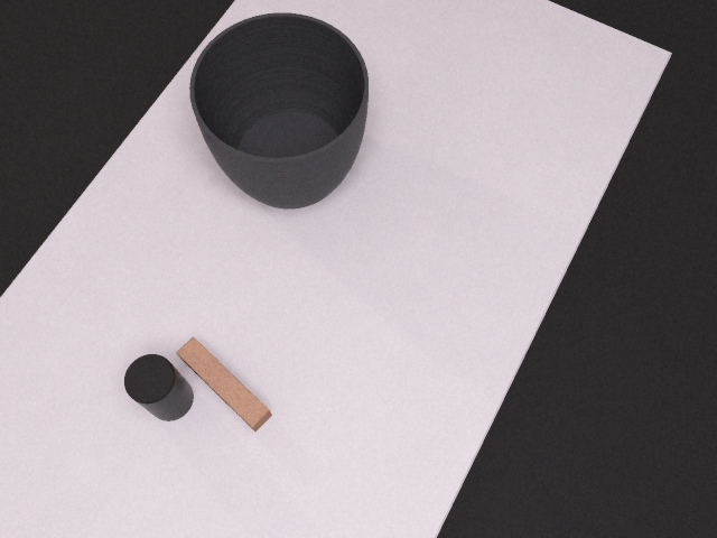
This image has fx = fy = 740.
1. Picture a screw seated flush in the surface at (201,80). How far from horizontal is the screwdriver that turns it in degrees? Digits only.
2
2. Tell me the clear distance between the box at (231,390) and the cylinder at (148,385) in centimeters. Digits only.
1.1
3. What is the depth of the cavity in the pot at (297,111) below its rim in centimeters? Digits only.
13.4
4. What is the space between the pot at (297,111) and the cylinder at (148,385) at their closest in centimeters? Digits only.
18.6
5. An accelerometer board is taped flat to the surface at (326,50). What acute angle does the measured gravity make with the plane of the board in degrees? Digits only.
3
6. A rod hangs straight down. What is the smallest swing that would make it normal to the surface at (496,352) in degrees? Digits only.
0
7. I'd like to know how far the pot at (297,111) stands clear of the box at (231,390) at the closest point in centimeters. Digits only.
15.5
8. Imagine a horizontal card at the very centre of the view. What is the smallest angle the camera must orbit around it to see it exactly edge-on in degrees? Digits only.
68
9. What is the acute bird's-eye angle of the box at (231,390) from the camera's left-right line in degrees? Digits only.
43
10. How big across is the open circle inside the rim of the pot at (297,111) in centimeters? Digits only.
16.2
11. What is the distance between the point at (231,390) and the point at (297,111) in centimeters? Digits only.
33.4
